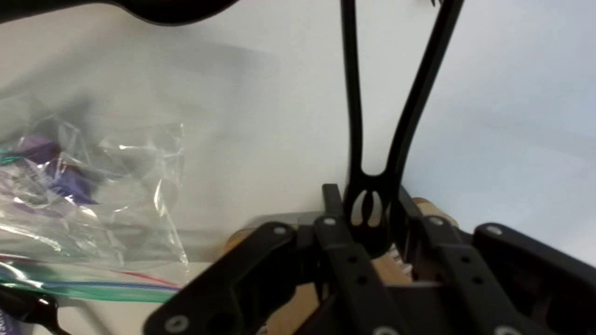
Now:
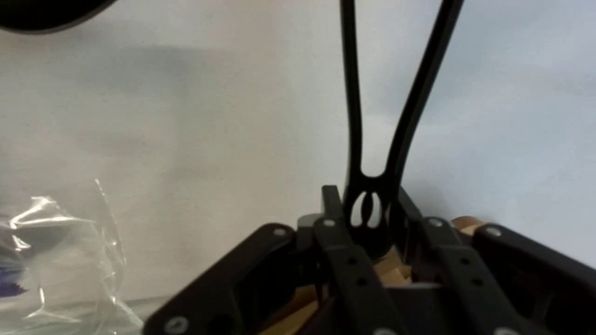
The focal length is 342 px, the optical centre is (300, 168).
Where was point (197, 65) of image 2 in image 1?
[251, 61]
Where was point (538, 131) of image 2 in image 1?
[481, 146]
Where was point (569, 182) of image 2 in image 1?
[502, 189]
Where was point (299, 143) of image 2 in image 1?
[311, 127]
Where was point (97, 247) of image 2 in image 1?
[153, 183]
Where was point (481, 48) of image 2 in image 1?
[444, 79]
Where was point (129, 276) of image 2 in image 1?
[171, 210]
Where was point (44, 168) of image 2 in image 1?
[132, 117]
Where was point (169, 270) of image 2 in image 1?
[200, 210]
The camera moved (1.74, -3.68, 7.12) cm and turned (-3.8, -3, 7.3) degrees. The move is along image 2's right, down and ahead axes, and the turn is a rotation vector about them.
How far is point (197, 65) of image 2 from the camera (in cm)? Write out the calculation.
Same point in image 1: (251, 61)
Lens distortion: small
Without the rotation = (251, 61) rotated by (3.8, 3, -7.3) degrees = (253, 43)
Parallax in x = 253 − 197 = 56 px
Pixels from centre = 253 − 300 = -47 px
Depth = (focal length × move right − pixels from centre × move ahead) / parallax = (342 × 1.74 − (-47) × 7.12) / 56 = (595.08 − (-334.64)) / 56 = 929.72 / 56 = 16.6 cm
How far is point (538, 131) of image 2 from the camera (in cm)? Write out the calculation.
Same point in image 1: (481, 146)
Lens distortion: small
Without the rotation = (481, 146) rotated by (3.8, 3, -7.3) degrees = (500, 97)
Parallax in x = 500 − 538 = -38 px
Pixels from centre = 500 − 300 = 200 px
Depth = (focal length × move right − pixels from centre × move ahead) / parallax = (342 × 1.74 − 200 × 7.12) / (-38) = (595.08 − 1424) / (-38) = -828.92 / (-38) = 21.8 cm
